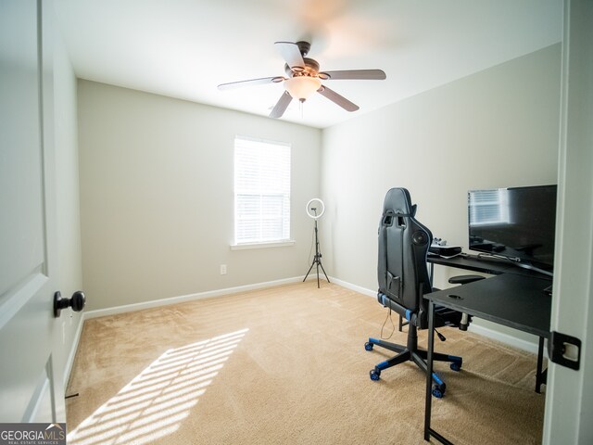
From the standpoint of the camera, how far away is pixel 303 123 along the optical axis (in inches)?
174

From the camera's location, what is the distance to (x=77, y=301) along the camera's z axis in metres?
0.80

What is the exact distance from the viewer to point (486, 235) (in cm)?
241

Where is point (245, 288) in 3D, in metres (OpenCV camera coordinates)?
(-0.77, 0.99, 4.03)

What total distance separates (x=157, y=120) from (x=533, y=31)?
3715 mm

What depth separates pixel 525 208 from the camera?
2107 millimetres

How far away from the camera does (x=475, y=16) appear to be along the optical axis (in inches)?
74.2

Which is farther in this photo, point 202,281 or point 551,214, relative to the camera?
point 202,281

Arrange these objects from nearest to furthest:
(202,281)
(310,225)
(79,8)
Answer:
(79,8) → (202,281) → (310,225)

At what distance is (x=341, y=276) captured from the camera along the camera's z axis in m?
4.38

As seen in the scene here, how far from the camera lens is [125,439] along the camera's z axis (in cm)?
148

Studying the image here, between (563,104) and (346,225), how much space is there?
3.73m

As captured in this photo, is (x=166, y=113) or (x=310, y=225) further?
(x=310, y=225)

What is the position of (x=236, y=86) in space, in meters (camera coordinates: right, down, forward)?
(-0.51, -1.16, 2.31)

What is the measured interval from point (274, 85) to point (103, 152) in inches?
81.0

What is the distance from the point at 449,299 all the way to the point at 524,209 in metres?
1.34

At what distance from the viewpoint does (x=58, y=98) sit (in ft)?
6.49

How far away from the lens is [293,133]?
4.40m

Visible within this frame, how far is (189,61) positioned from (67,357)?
2.66 metres

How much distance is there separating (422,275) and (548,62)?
2.11 metres

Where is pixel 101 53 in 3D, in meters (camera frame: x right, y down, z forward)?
(-1.73, -1.50, 2.40)

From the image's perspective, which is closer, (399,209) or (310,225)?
(399,209)

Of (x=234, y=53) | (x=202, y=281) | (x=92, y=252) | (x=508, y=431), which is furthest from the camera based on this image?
(x=202, y=281)
